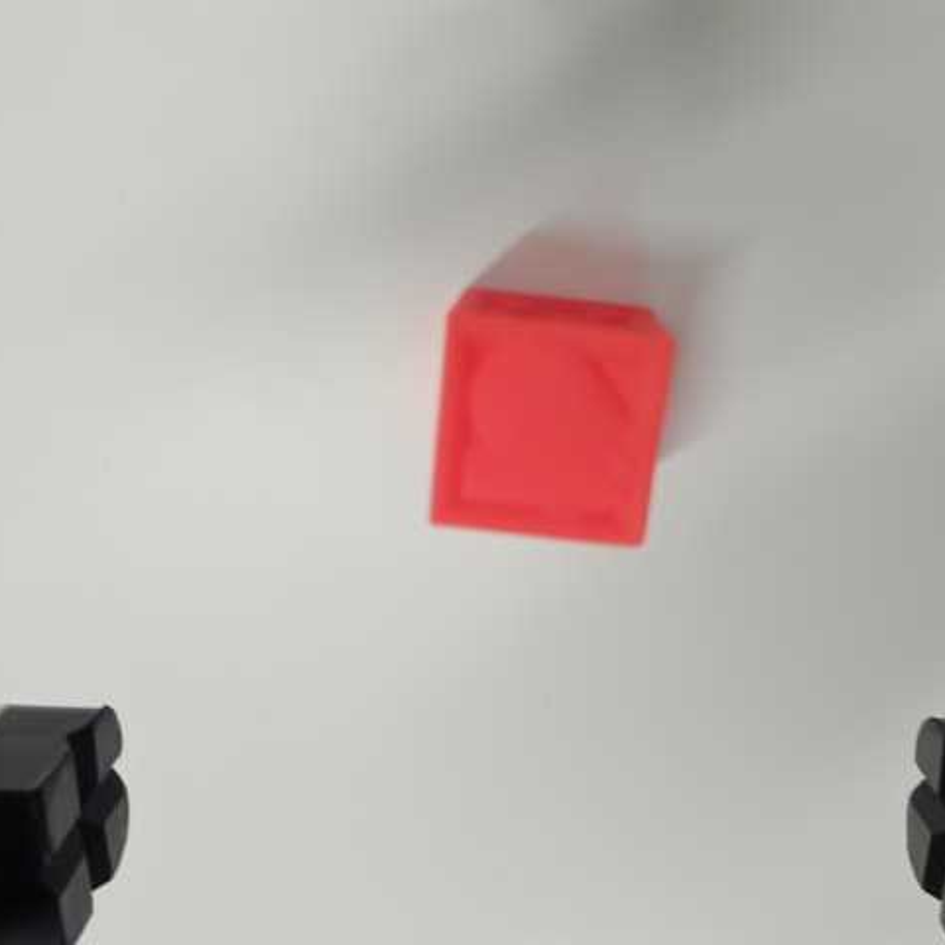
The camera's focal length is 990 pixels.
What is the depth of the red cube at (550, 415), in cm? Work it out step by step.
Real size: about 5.3 cm
Edges: (441, 404), (660, 428)
Apparent size = sqrt((660 - 441)^2 + (428 - 404)^2) = 220 px
Depth = focal length * real size / apparent size = 990 * 5.3 / 220 = 23.9 cm
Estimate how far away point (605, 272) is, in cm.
27.8
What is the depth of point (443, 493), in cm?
24.5
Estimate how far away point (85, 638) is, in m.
0.316
